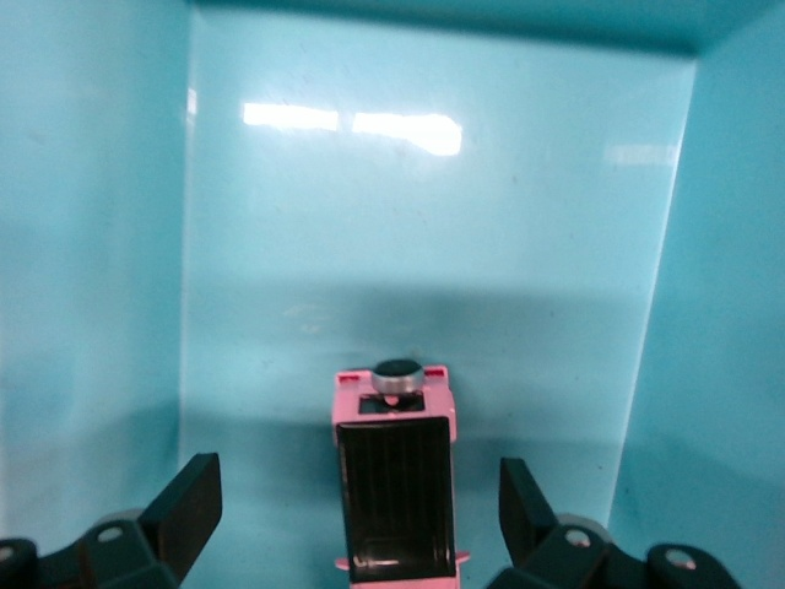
| forward gap from the gripper tips along the gripper's pointing direction to the pink jeep toy at column 395, row 486 (millimeters) | 15 |
| TCP lateral offset to the pink jeep toy at column 395, row 486 (millimeters; count right as positive) | 11 |
